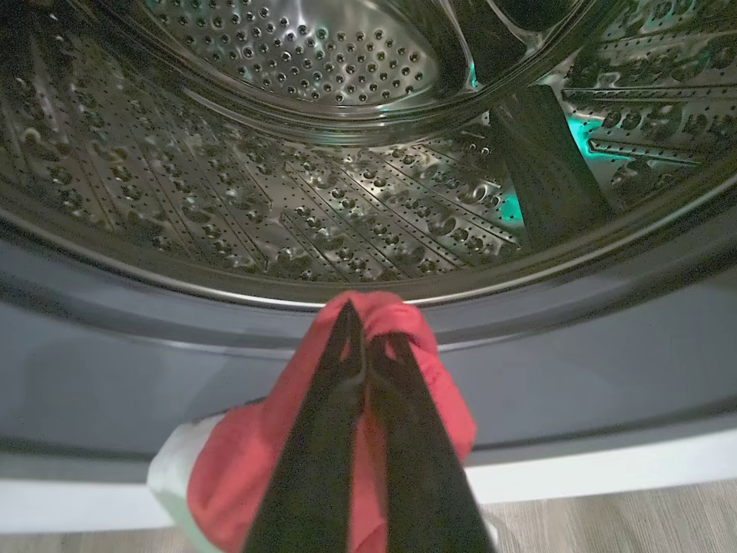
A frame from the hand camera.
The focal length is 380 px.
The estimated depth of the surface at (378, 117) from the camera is 41 cm.
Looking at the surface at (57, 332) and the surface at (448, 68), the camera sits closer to the surface at (57, 332).
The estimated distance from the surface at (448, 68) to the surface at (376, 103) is 8 cm.
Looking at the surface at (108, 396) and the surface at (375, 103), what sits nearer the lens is the surface at (108, 396).
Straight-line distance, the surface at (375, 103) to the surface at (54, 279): 35 cm.
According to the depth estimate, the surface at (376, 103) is 41 cm from the camera.
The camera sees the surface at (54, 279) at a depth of 16 cm.
